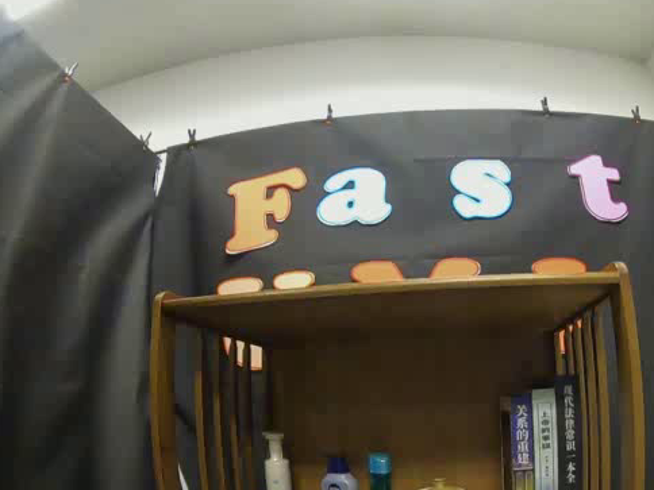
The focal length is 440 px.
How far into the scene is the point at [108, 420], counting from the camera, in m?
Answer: around 1.112 m
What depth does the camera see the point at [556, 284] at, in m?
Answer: around 0.448 m
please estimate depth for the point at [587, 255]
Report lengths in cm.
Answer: around 128.7 cm
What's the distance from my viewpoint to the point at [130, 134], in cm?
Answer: around 164.4 cm
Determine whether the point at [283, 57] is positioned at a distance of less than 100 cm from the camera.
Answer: no
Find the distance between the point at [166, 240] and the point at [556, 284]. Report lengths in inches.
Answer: around 55.3 in
